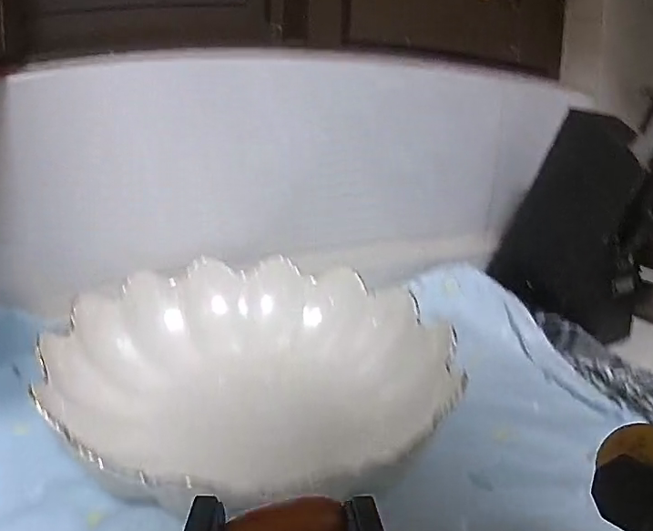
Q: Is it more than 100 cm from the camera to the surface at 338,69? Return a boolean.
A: False
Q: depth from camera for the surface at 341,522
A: 10.9 cm
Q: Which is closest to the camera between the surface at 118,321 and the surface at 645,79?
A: The surface at 118,321
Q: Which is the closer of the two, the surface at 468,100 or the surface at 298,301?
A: The surface at 298,301
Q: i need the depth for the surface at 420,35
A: 59.4 cm
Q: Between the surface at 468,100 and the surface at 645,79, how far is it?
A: 31.8 cm
